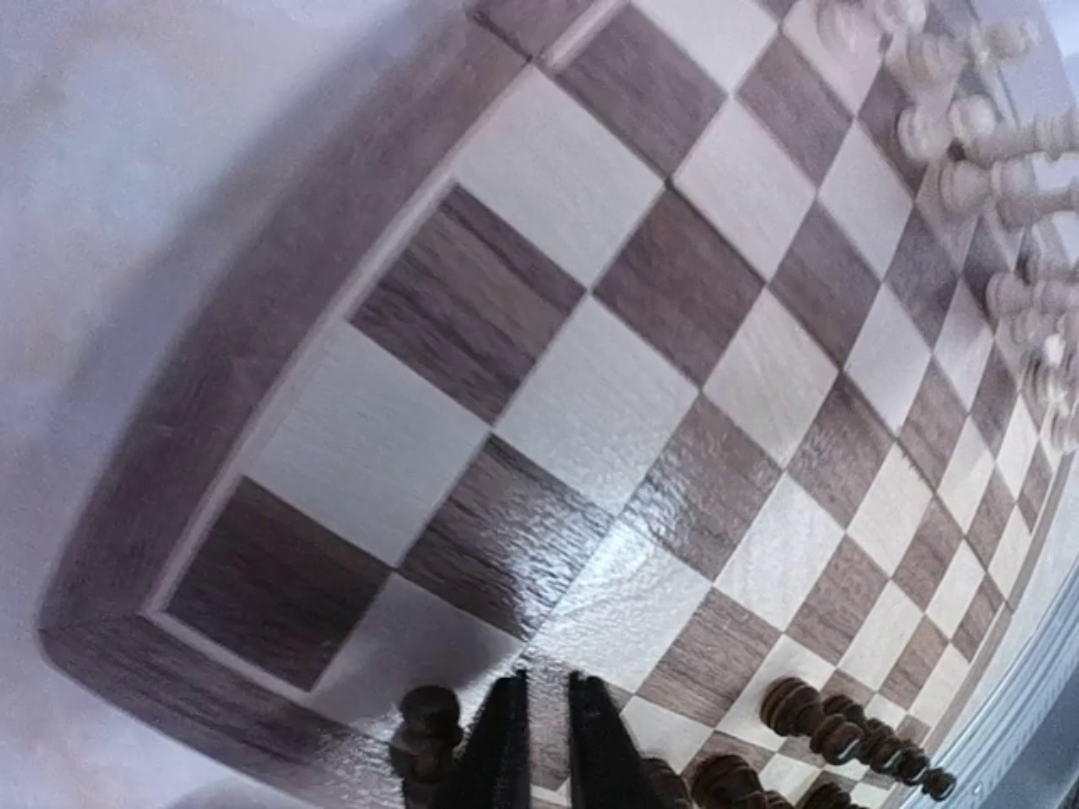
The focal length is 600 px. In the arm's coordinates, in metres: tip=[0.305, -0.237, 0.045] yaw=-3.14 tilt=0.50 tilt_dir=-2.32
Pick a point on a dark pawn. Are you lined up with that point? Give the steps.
Dark pawn: pixel (793, 708)
Going straight down, the gripper lands at: (520, 660)
Error right in the image: about 0.069 m
Error up in the image: about -0.030 m
Image right, in the arm's axes = (cos(yaw), sin(yaw)) = (cos(-3.14), sin(-3.14)) = (-1.000, -0.002)
Image up, in the arm's axes = (-sin(yaw), cos(yaw)) = (0.002, -1.000)
Move = error right * image right + error up * image up = 0.069 * (-1.000, -0.002) + (-0.030) * (0.002, -1.000) = (-0.069, 0.030) m
New position = tip + move = (0.305, -0.237) + (-0.069, 0.030) = (0.236, -0.207) m
Distance to move = sqrt((-0.069)^2 + 0.030^2) = 0.075 m
Lined up (within 0.02 m)? 0.075 >= 0.02, so no
